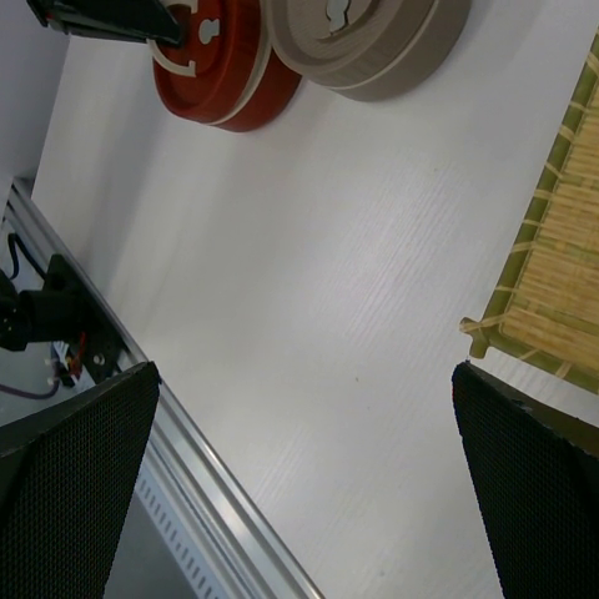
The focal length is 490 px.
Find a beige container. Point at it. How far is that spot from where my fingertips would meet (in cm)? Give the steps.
Where the fingertips would meet: pixel (302, 370), depth ≈ 14.9 cm
Beige container: pixel (366, 49), depth ≈ 26.6 cm
Ahead = object depth - fingertip depth = 26.6 - 14.9 = 11.7 cm
Right of the fingertips ≈ 3.2 cm
Down from the fingertips ≈ -15.9 cm
Distance = √(ahead² + right² + down²) = √(11.7² + 3.2² + (-15.9)²) = 20.0 cm
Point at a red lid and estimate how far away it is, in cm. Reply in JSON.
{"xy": [224, 24], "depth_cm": 33.4}
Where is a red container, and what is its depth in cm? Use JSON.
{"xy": [230, 81], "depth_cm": 34.3}
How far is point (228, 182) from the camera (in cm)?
43.5
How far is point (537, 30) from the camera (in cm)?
26.8
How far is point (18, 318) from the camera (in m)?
0.52
